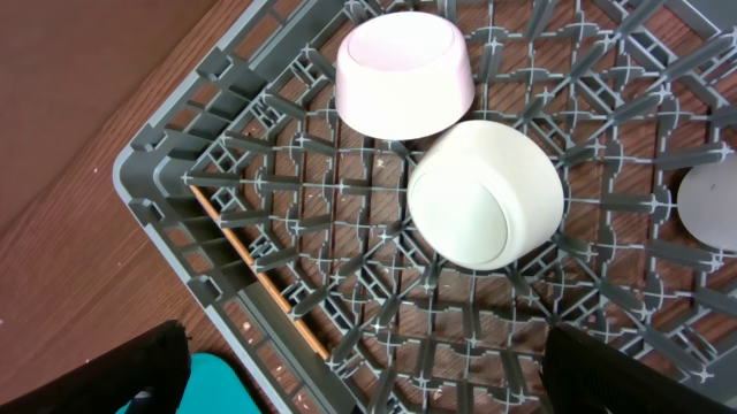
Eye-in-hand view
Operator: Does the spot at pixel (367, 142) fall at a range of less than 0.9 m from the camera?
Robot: Yes
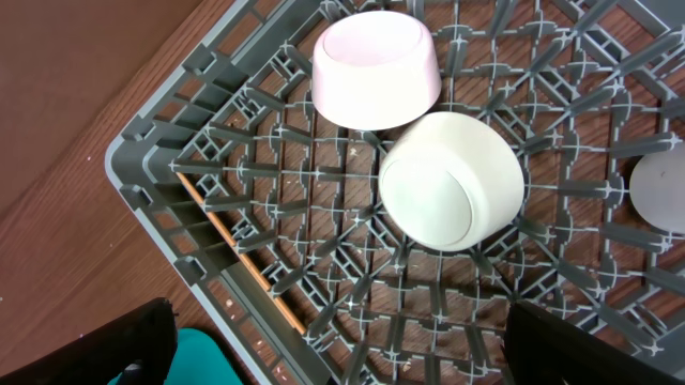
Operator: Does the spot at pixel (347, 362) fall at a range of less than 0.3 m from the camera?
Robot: No
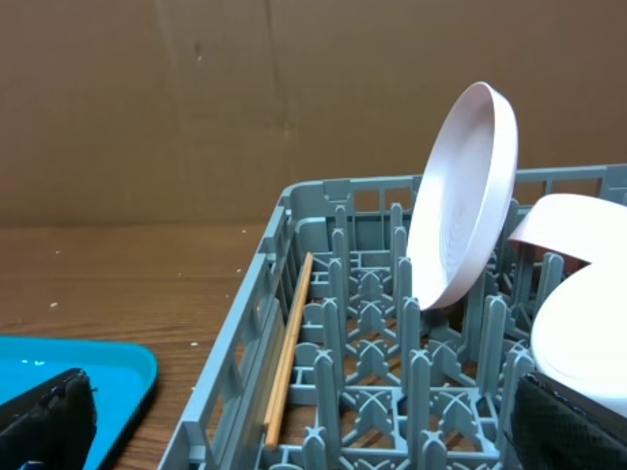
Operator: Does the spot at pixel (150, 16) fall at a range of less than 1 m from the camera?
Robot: Yes
